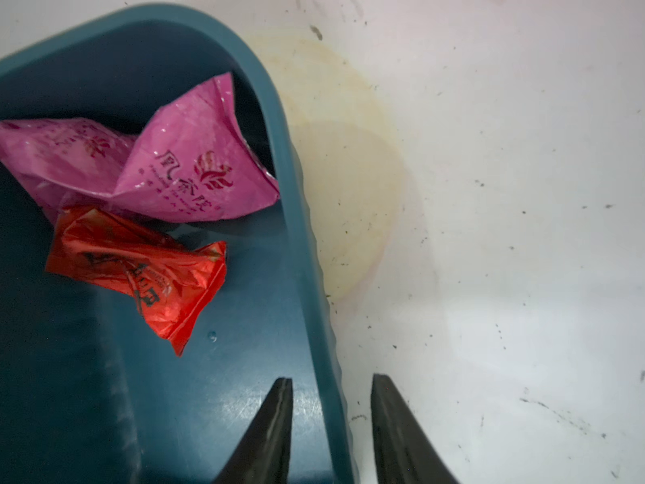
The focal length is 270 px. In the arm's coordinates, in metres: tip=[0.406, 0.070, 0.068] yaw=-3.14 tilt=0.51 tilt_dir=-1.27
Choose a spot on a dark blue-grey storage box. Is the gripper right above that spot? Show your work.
Dark blue-grey storage box: pixel (75, 400)
Where the gripper would land: (330, 392)
Gap right in the picture ≈ -0.152 m
Gap up in the picture ≈ -0.036 m
Picture right, in the arm's axes = (cos(yaw), sin(yaw)) = (cos(-3.14), sin(-3.14)) = (-1.000, -0.002)
Picture up, in the arm's axes = (-sin(yaw), cos(yaw)) = (0.002, -1.000)
Move = gap right × picture right + gap up × picture up = -0.152 × (-1.000, -0.002) + (-0.036) × (0.002, -1.000) = (0.152, 0.036) m
Target = tip + move = (0.406, 0.070) + (0.152, 0.036) = (0.558, 0.106) m
Length of the move = √(0.152² + 0.036²) = 0.156 m
Lined up (within 0.02 m)? 0.156 ≥ 0.02, so no
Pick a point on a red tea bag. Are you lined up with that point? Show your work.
Red tea bag: pixel (111, 253)
Where the gripper would land: (330, 392)
Gap right in the picture ≈ -0.114 m
Gap up in the picture ≈ 0.043 m
Picture right, in the arm's axes = (cos(yaw), sin(yaw)) = (cos(-3.14), sin(-3.14)) = (-1.000, -0.002)
Picture up, in the arm's axes = (-sin(yaw), cos(yaw)) = (0.002, -1.000)
Move = gap right × picture right + gap up × picture up = -0.114 × (-1.000, -0.002) + 0.043 × (0.002, -1.000) = (0.114, -0.043) m
Target = tip + move = (0.406, 0.070) + (0.114, -0.043) = (0.520, 0.027) m
Length of the move = √(0.114² + (-0.043)²) = 0.122 m
Lined up (within 0.02 m)? 0.122 ≥ 0.02, so no
